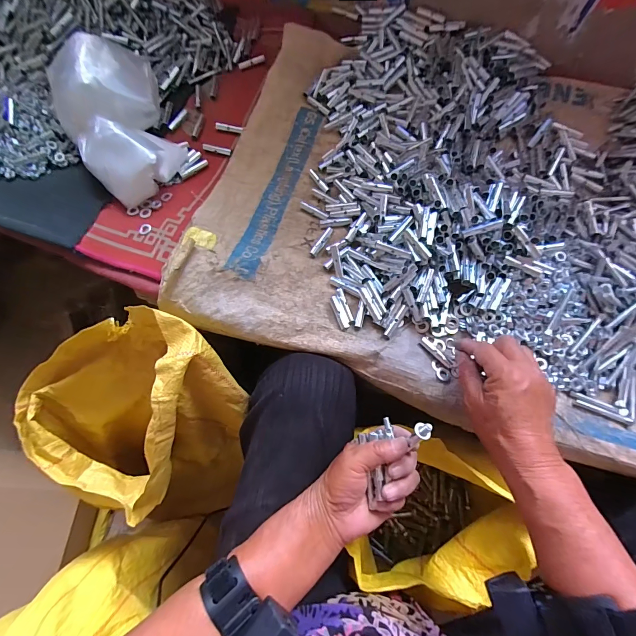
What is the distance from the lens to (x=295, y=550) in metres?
0.31

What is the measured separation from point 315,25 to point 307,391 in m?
0.57

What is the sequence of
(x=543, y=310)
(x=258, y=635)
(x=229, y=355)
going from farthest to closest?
(x=229, y=355)
(x=543, y=310)
(x=258, y=635)

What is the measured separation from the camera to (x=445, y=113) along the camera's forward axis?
1.541 feet

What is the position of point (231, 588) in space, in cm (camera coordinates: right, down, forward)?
(-7.2, 22.5, 28.1)

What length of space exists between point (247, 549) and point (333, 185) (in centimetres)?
43.3

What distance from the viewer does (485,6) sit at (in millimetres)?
471

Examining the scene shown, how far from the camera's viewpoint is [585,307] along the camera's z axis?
0.38 meters

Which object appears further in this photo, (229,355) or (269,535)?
(229,355)

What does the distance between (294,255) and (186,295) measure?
0.463 ft

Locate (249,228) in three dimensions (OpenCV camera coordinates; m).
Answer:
(-0.091, -0.119, 0.446)

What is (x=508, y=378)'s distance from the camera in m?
0.30

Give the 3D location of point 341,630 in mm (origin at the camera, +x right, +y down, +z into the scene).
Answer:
(22, 289, 312)

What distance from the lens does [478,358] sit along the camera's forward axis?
33.3 cm

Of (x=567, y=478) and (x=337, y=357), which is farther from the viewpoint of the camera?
(x=337, y=357)

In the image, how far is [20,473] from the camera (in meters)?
0.77

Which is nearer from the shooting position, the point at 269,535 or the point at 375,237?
the point at 269,535

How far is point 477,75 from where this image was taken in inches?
18.82

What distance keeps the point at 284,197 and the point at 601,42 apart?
482 mm

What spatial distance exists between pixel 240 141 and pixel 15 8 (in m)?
0.38

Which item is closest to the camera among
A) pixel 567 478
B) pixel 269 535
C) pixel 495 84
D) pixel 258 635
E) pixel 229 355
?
pixel 258 635

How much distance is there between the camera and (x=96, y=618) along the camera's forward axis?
38.1cm

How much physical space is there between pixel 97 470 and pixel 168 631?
0.894 ft
